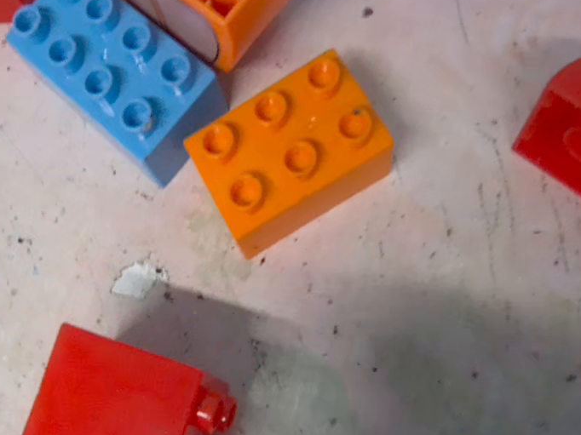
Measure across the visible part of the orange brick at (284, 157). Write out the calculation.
Actual span ≈ 4.6 cm
Endpoints: (214, 200), (370, 105)
Span in pixels = √((370 − 214)² + (200 − 105)²) = 183 px
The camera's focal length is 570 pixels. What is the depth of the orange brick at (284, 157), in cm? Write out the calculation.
Depth = focal length × actual span ÷ span in pixels = 570 × 4.6 ÷ 183 = 14.3 cm
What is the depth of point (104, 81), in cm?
16.8
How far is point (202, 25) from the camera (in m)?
0.152
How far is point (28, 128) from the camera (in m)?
0.195
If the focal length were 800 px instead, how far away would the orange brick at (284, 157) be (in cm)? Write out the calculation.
Depth = focal length × actual span ÷ span in pixels = 800 × 4.6 ÷ 183 = 20.1 cm
